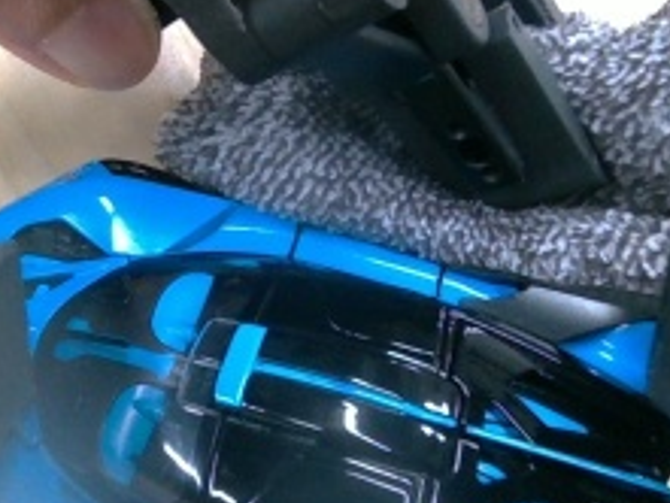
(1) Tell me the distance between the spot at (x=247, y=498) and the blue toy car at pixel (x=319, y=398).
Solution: Around 1.5 cm, point to point.
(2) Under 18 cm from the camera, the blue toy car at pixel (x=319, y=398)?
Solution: yes
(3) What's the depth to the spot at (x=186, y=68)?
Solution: 15.8 cm or so.
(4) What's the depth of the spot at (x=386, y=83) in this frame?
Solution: Somewhere near 8.0 cm.
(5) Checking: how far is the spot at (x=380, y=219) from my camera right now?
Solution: It's 10.9 cm away.
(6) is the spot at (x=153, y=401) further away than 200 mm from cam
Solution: no
